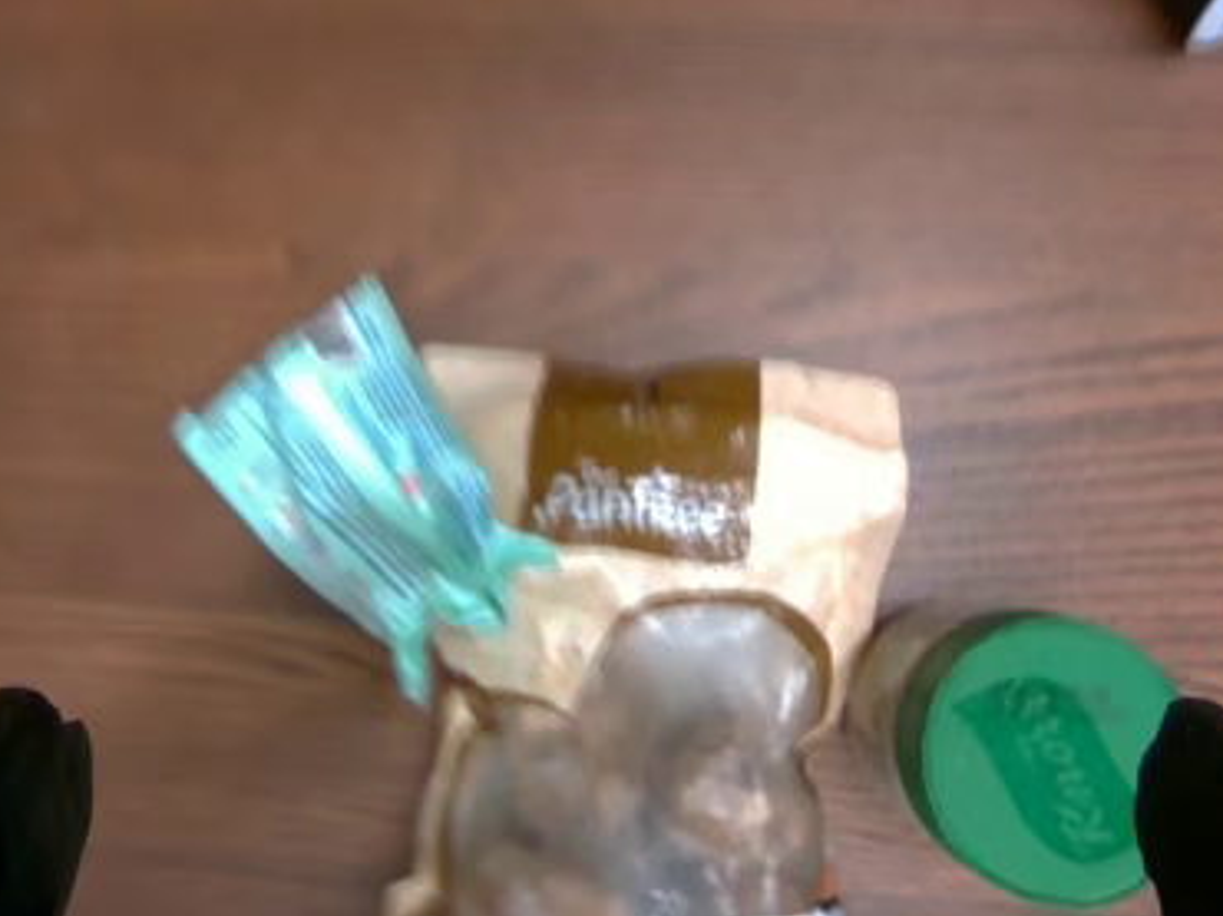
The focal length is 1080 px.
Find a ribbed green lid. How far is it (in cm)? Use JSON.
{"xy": [1032, 706], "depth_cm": 25.1}
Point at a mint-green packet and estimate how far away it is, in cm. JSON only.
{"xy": [328, 444], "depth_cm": 31.4}
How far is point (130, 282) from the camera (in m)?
0.362
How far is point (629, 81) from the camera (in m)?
0.370
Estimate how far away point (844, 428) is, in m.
0.325
